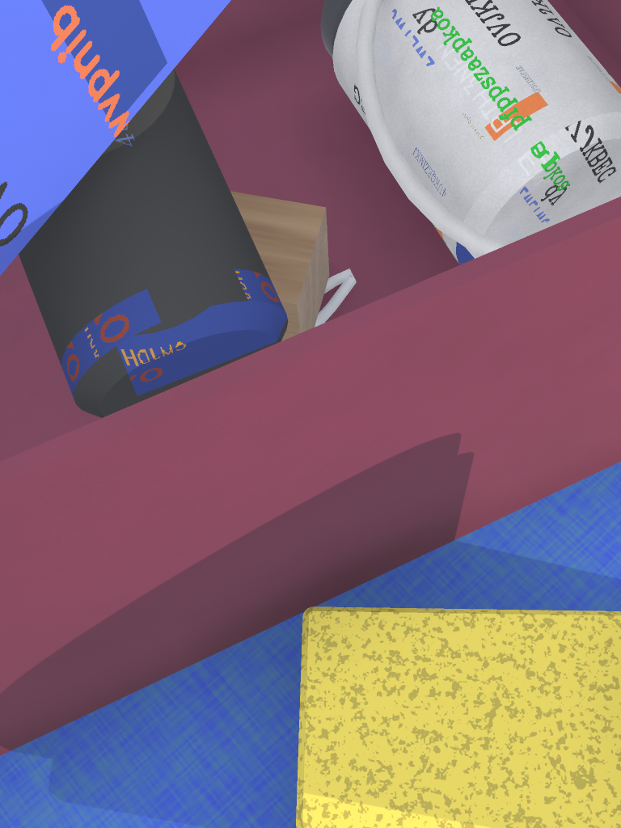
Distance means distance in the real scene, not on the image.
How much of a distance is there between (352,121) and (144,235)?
0.191 meters

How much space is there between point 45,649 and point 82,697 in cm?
5.4

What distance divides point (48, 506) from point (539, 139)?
20.9cm

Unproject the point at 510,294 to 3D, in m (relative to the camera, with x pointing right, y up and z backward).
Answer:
(0.044, 0.026, -0.228)

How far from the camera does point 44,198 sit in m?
0.276

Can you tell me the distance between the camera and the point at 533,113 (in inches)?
13.45

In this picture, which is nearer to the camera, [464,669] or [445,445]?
[445,445]

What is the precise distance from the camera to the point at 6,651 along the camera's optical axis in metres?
0.269

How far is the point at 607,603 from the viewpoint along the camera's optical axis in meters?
0.355

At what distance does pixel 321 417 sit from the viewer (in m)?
0.237

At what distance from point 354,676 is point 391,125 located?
19.9 centimetres

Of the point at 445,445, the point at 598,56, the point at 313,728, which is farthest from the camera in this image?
the point at 598,56

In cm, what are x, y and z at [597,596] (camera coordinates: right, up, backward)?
(9.9, -6.3, -35.6)

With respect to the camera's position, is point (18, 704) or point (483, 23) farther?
point (483, 23)

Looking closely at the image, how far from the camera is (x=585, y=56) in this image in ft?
1.183

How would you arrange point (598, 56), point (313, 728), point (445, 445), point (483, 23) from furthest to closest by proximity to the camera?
1. point (598, 56)
2. point (483, 23)
3. point (313, 728)
4. point (445, 445)

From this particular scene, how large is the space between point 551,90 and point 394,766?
221 millimetres

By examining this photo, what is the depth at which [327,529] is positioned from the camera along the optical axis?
0.300 meters

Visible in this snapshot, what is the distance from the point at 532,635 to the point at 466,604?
0.141 feet

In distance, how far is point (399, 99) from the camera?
375 millimetres

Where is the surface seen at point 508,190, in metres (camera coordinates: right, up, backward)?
(0.066, 0.075, -0.345)

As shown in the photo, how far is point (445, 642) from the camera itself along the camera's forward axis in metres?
0.316

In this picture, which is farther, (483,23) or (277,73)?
(277,73)
